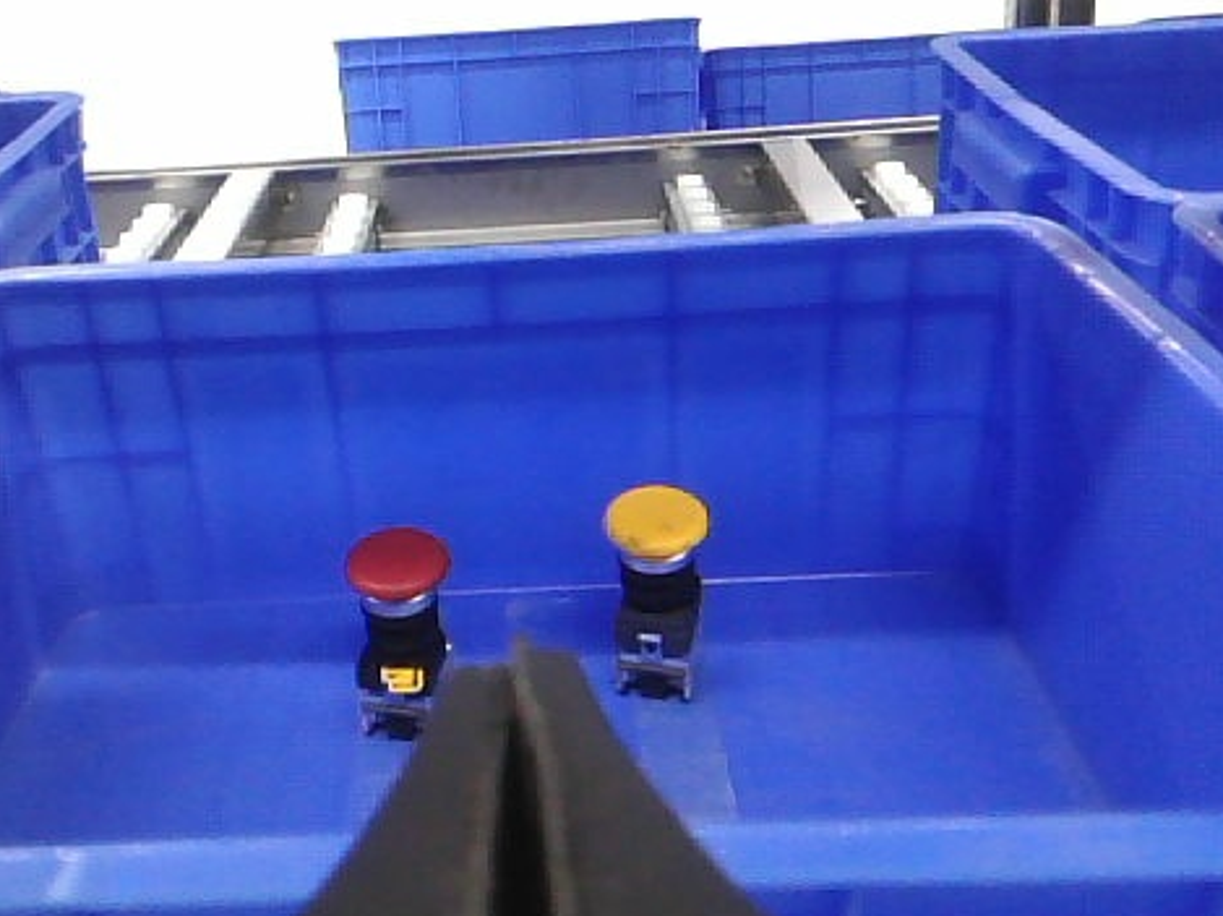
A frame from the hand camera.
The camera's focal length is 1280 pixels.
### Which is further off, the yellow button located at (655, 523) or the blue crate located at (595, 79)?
The blue crate.

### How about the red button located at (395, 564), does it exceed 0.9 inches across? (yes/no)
Yes.

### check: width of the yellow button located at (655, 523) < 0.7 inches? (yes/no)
No.

